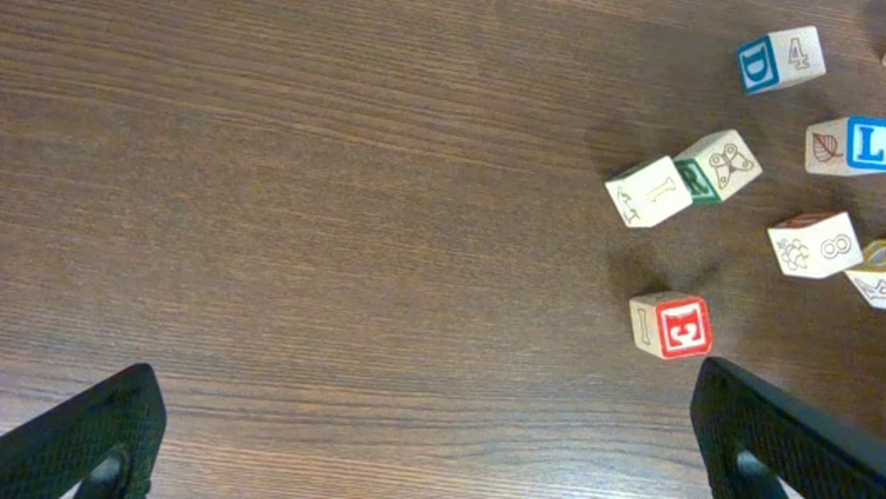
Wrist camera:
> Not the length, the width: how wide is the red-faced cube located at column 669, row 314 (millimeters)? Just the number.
42
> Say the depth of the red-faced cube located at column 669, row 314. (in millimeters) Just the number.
295
